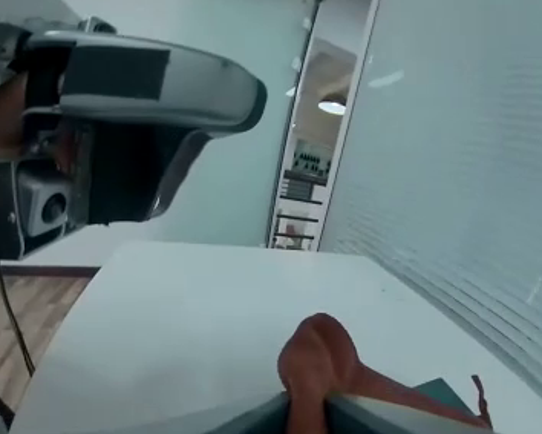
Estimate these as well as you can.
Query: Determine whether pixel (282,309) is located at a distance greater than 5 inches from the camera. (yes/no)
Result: Yes
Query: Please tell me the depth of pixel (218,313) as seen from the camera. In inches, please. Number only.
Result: 11.4
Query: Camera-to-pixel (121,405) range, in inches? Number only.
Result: 5.5
